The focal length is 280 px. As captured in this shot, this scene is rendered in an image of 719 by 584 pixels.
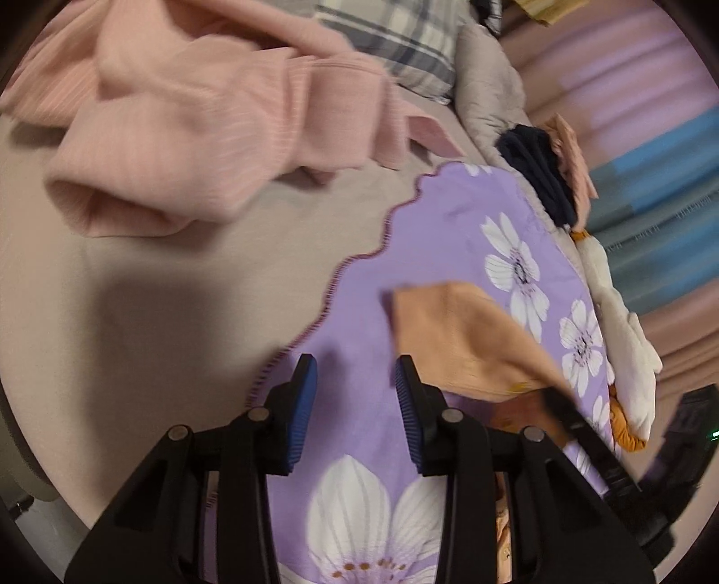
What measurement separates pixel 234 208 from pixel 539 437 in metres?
0.138

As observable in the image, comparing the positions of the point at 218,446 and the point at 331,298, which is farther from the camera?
the point at 331,298

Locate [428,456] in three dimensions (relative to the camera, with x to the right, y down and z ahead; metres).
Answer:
(0.019, 0.046, 0.066)

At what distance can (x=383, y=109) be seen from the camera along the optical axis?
0.186 meters

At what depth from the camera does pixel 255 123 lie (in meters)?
0.121

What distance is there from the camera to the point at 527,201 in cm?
51.9

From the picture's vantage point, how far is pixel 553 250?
525 millimetres

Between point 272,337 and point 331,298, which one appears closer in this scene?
point 272,337

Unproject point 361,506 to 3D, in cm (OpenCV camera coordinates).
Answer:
(0.1, 13.6, 13.7)

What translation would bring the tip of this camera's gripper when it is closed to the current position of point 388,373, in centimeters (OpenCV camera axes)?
(2.0, 2.3, 6.1)

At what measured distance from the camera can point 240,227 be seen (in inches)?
6.35

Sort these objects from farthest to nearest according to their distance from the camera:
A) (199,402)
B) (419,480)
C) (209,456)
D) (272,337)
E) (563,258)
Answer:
(563,258) > (419,480) > (272,337) > (199,402) > (209,456)

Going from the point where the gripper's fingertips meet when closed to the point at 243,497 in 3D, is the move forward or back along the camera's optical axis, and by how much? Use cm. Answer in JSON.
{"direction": "back", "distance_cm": 8.6}

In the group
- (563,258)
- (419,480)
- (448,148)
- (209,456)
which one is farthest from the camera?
(563,258)

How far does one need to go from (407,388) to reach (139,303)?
13.8cm

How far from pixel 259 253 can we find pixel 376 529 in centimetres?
20.1

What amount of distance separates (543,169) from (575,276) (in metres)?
0.270

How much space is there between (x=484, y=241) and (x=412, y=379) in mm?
328

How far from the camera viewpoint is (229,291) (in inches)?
5.73

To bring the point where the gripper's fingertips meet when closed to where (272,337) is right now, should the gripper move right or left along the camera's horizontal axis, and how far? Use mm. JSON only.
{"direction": "left", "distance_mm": 51}

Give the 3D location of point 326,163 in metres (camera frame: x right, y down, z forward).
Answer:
(-0.023, -0.087, 0.170)

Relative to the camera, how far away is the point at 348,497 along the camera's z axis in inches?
5.36

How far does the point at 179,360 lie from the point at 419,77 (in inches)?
20.50

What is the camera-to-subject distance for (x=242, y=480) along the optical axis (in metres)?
0.049

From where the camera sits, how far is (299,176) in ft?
0.672

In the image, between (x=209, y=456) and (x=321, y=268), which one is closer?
(x=209, y=456)

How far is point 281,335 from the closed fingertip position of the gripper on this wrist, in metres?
0.054
